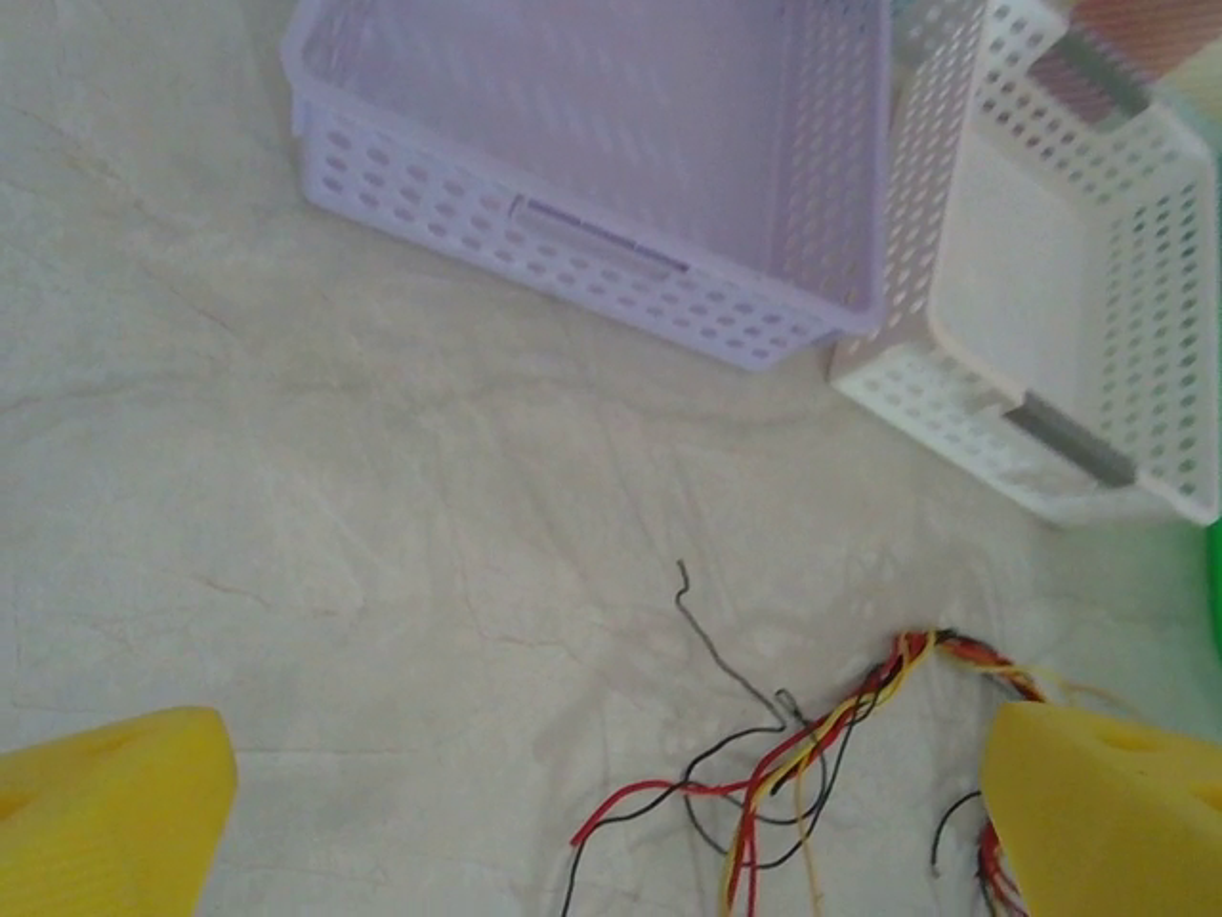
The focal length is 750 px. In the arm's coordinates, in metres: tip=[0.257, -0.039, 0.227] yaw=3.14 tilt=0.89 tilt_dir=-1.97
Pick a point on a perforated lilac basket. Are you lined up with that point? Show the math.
Perforated lilac basket: at (669, 167)
Where the gripper would land if lowered straight down: (355, 739)
Gap right in the picture ≈ 0.134 m
Gap up in the picture ≈ 0.290 m
Picture right, in the arm's axes = (cos(yaw), sin(yaw)) = (cos(3.14), sin(3.14)) = (-1.000, 0.002)
Picture up, in the arm's axes = (-sin(yaw), cos(yaw)) = (-0.002, -1.000)
Move = gap right × picture right + gap up × picture up = 0.134 × (-1.000, 0.002) + 0.290 × (-0.002, -1.000) = (-0.135, -0.290) m
Goal = tip + move = (0.257, -0.039) + (-0.135, -0.290) = (0.122, -0.329) m
Length of the move = √((-0.135)² + (-0.290)²) = 0.320 m
Lined up (within 0.02 m)? 0.320 ≥ 0.02, so no
